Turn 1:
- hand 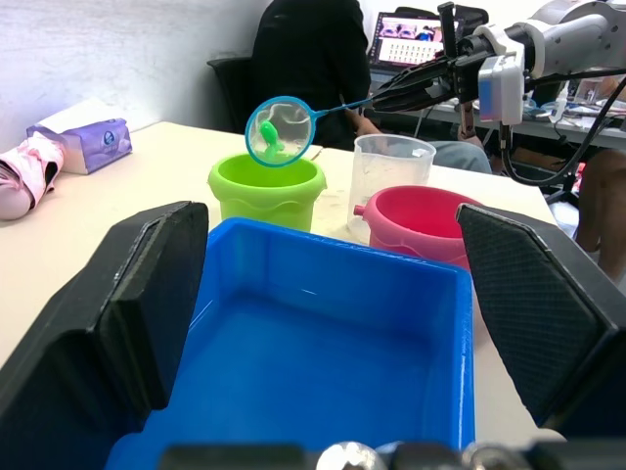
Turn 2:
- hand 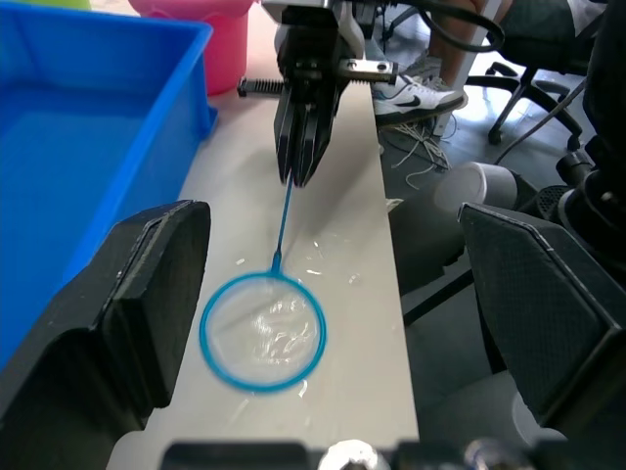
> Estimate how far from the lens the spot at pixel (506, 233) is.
About 79 mm.
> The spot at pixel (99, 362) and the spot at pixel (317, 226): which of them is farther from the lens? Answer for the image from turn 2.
Looks like the spot at pixel (317, 226).
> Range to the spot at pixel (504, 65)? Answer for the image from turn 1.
Close to 285 mm.
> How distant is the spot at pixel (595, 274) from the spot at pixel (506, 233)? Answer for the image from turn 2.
I get 18 mm.
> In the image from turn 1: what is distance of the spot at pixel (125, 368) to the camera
The spot at pixel (125, 368) sits about 61 mm away.
